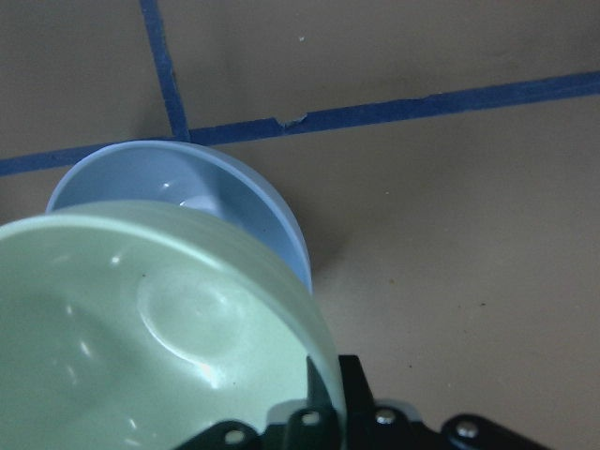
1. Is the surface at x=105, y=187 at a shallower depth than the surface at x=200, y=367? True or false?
False.
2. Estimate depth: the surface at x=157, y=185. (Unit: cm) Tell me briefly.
Approximately 22.4 cm.
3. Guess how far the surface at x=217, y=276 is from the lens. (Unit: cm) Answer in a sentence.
The depth is 16.1 cm.
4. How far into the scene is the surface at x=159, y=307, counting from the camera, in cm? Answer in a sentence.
It's roughly 17.1 cm from the lens.
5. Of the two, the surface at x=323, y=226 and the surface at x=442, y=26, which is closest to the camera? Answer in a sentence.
It's the surface at x=442, y=26.
